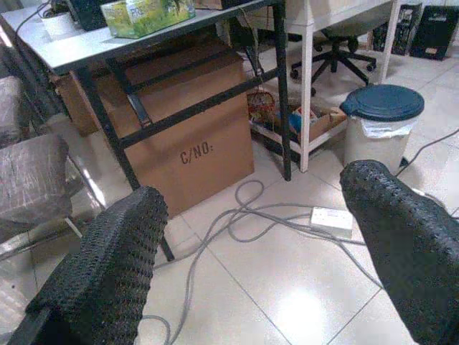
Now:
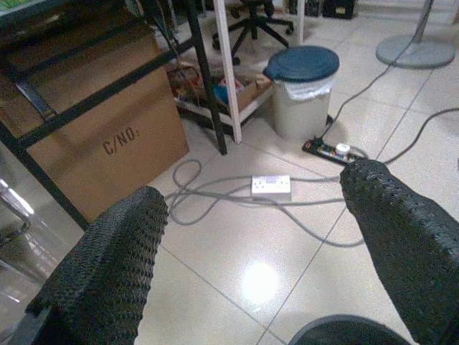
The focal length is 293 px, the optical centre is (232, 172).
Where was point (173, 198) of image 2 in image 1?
[232, 214]
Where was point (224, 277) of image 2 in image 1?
[271, 300]
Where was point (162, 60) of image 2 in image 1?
[246, 86]
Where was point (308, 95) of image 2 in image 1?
[385, 135]
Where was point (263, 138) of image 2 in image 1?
[330, 170]
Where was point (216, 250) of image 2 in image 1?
[267, 272]
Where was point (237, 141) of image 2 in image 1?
[302, 169]
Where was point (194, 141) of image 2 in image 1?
[261, 163]
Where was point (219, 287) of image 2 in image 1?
[265, 309]
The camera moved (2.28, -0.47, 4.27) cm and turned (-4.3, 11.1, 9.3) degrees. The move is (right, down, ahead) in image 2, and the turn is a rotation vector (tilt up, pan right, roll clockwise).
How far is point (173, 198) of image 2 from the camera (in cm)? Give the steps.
In image 1: (232, 214)
Lens distortion: small
Corrected for the turn = (232, 214) rotated by (4.3, -11.1, -9.3) degrees = (180, 196)
Disparity in x = 180 - 173 = 7 px, too small to triangulate
Depth ≈ 106.6 cm
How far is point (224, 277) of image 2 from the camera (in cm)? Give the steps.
In image 1: (271, 300)
Lens distortion: small
Corrected for the turn = (271, 300) rotated by (4.3, -11.1, -9.3) degrees = (232, 270)
Disparity in x = 232 - 224 = 8 px, too small to triangulate
Depth ≈ 85.1 cm
